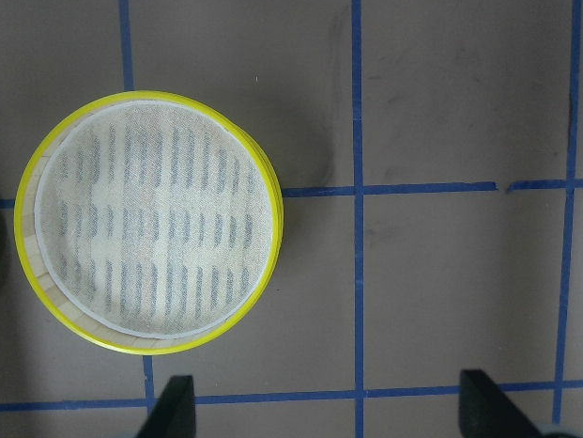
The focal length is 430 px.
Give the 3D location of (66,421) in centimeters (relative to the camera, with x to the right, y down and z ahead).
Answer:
(-26.5, 23.8, 50.9)

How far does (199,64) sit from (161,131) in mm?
118

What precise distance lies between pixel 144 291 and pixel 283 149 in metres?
0.203

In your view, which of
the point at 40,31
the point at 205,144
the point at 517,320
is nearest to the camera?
the point at 205,144

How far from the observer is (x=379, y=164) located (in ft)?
1.562

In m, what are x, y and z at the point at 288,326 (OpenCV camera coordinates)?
(-0.003, 0.123, 0.498)

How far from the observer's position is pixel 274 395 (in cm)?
50.9

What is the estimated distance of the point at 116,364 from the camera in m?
0.501

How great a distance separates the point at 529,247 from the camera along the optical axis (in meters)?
0.492

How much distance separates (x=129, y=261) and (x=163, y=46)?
228 mm

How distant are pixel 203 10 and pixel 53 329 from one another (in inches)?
15.27

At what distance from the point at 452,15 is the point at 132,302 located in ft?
1.427

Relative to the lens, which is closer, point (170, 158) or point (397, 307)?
point (170, 158)

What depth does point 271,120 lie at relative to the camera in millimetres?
468

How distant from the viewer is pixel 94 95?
1.514 feet

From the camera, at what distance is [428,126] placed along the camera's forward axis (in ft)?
1.548

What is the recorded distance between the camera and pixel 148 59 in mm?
458

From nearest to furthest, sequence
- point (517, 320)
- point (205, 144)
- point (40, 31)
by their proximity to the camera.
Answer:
point (205, 144) < point (40, 31) < point (517, 320)

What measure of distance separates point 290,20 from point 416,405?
0.459 metres

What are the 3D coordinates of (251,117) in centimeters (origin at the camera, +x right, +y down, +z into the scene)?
(-4.3, -10.9, 46.8)

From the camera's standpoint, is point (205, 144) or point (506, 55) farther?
point (506, 55)

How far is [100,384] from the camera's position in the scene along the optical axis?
50.4 cm

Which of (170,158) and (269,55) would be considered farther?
(269,55)
